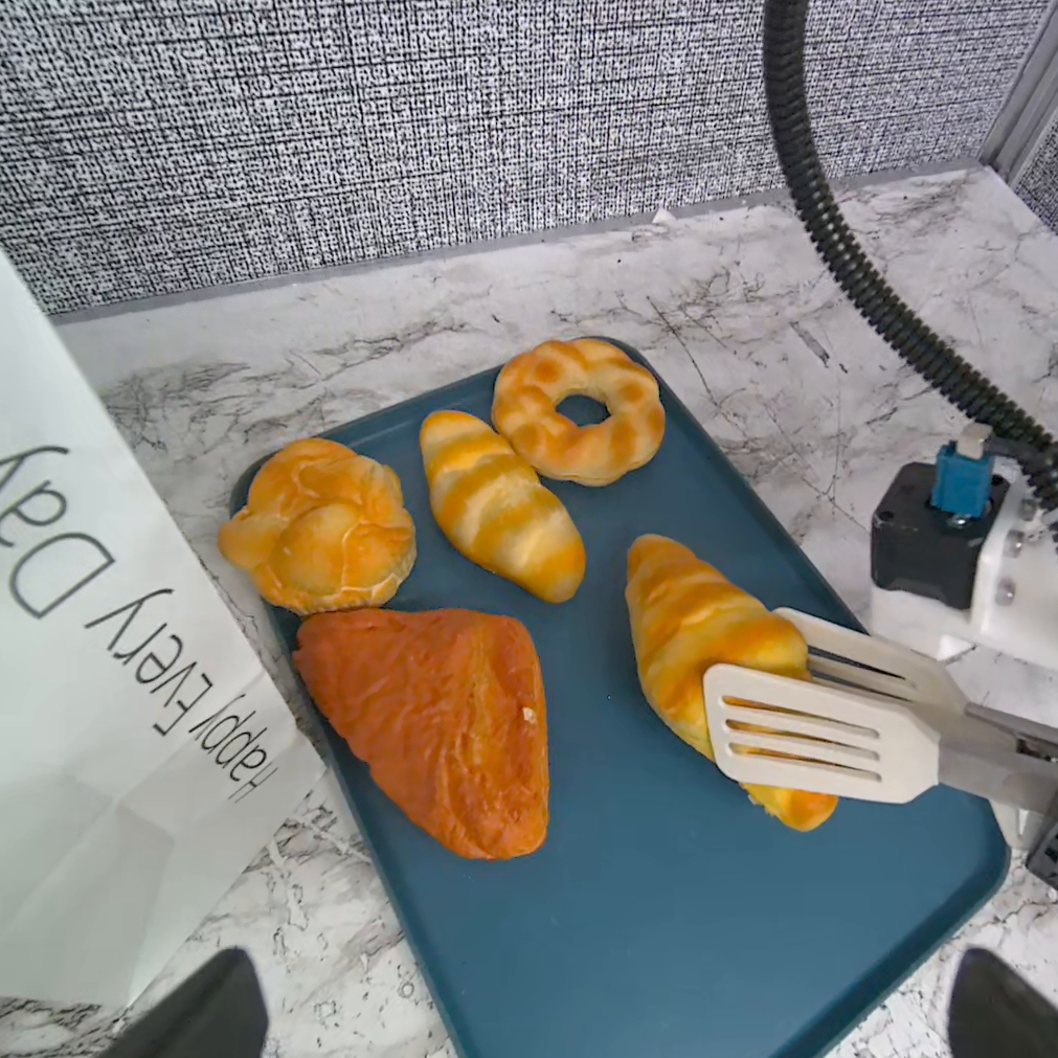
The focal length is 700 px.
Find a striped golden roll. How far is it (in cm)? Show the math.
Position in the image: (498, 505)
Edges: (420, 433), (577, 589)
Span in pixels = √((577 − 420)² + (589 − 433)²) = 221 px
Real span ≈ 12.3 cm
Depth = focal length × real span ÷ span in pixels = 700 × 12.3 ÷ 221 = 39.0 cm
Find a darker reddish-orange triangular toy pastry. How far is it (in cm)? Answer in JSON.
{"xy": [433, 727], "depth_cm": 29.9}
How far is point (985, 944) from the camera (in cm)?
32.8
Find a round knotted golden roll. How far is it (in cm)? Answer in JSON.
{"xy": [320, 526], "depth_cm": 33.1}
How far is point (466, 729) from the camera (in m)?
0.304
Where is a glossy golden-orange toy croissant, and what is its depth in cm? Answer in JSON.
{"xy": [695, 631], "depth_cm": 29.9}
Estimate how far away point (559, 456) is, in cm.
40.0
